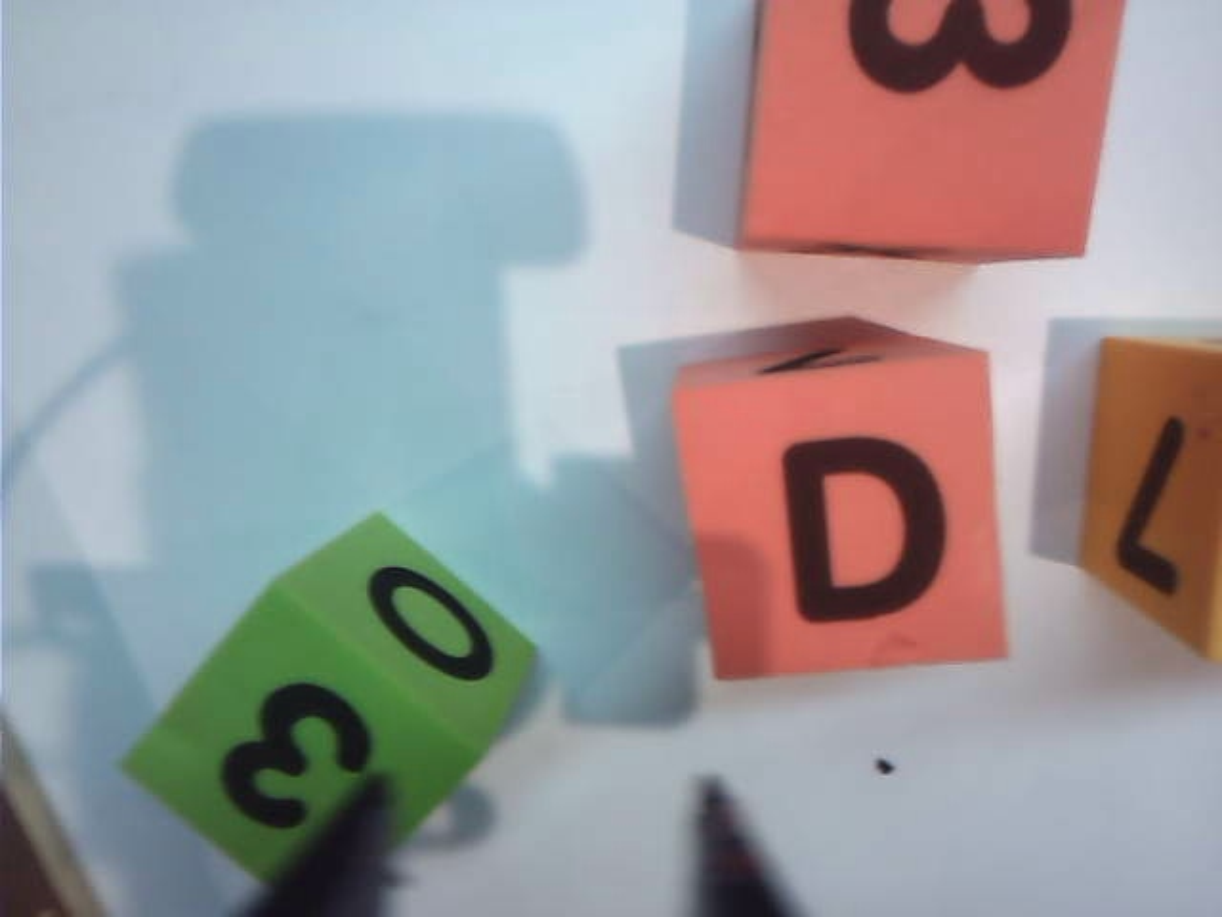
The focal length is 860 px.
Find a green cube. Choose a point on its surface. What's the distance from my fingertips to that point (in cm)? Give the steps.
Where the fingertips would meet: at (542, 808), depth ≈ 9.5 cm
Green cube: at (367, 667), depth ≈ 15.6 cm
Forward = object depth − fingertip depth = 15.6 − 9.5 = 6.1 cm
Right of the fingertips ≈ -3.7 cm
Down from the fingertips ≈ -0.1 cm
Straight-line distance = √(forward² + right² + down²) = √(6.1² + (-3.7)² + (-0.1)²) = 7.1 cm
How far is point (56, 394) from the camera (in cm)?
20.6
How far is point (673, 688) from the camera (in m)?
0.206
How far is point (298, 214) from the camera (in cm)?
19.2
